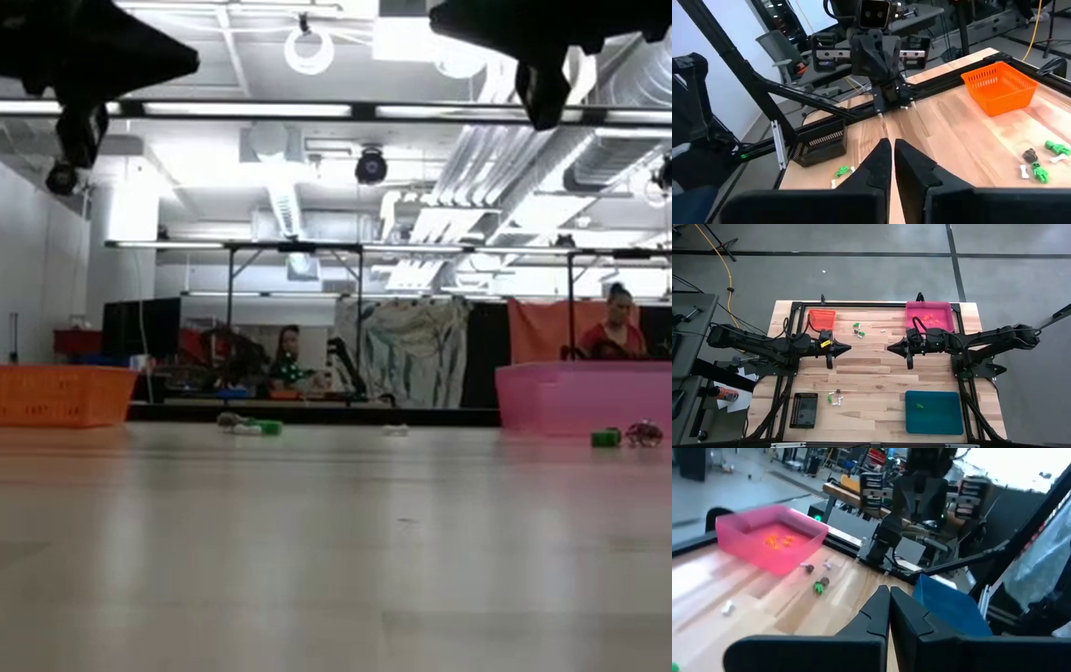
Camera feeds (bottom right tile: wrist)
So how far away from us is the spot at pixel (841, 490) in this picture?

67.3 inches

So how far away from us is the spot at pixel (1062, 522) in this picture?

86.4 inches

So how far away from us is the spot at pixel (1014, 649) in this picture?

1.4 inches

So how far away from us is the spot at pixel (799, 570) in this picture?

20.1 inches

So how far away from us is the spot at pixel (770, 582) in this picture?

17.1 inches

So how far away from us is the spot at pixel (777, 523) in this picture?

26.2 inches

